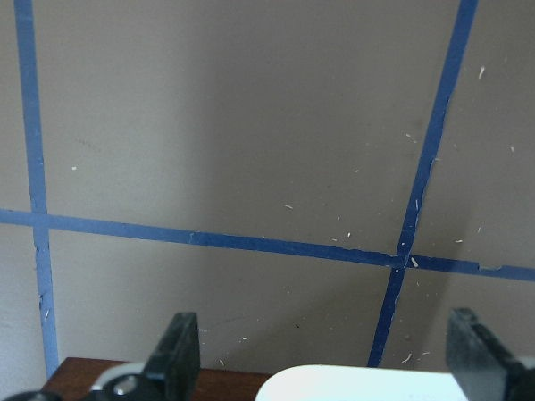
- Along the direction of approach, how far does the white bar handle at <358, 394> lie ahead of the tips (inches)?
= 0.4
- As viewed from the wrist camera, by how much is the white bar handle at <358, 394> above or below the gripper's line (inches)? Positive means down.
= 1.6
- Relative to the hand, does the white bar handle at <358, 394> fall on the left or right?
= right
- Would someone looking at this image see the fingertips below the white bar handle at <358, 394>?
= no
